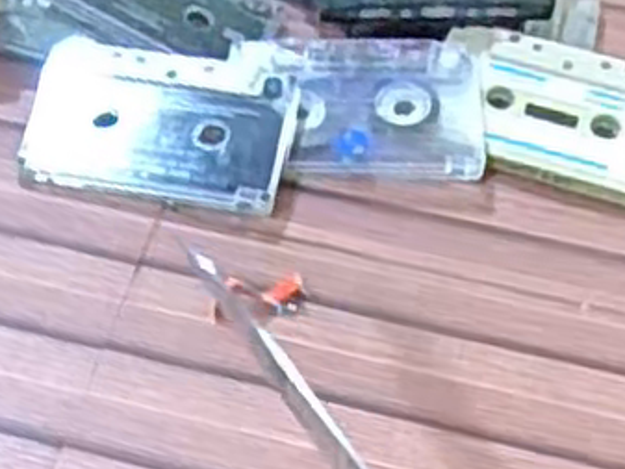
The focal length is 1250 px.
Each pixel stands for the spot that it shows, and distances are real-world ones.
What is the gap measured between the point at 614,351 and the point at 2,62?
0.27 metres

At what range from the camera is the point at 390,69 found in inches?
20.30

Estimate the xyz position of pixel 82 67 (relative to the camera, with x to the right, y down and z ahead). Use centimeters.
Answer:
(-9.1, -6.6, 49.1)

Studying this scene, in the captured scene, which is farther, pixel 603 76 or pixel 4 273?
pixel 603 76

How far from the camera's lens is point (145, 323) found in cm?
42.9

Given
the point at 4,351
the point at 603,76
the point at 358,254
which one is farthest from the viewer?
the point at 603,76

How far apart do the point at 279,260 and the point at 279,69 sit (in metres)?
0.09

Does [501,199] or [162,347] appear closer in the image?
[162,347]

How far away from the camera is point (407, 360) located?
1.419 ft

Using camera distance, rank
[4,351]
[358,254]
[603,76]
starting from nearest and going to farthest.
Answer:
[4,351], [358,254], [603,76]

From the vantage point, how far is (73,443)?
1.277 ft

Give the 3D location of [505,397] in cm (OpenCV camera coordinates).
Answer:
(6.4, 5.5, 42.6)

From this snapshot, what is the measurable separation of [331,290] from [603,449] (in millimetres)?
106

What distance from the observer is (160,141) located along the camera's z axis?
478 millimetres

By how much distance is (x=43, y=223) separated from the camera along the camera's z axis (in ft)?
1.50

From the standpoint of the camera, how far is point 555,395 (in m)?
0.43

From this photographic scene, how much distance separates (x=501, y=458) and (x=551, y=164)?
0.14m

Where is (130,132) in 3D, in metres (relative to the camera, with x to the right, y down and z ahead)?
(-0.070, -0.039, 0.477)

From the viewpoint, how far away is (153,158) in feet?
1.56

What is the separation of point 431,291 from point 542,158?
8.3 cm

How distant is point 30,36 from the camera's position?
52.1 cm

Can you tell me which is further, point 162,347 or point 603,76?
point 603,76

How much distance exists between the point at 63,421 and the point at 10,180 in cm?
11.9
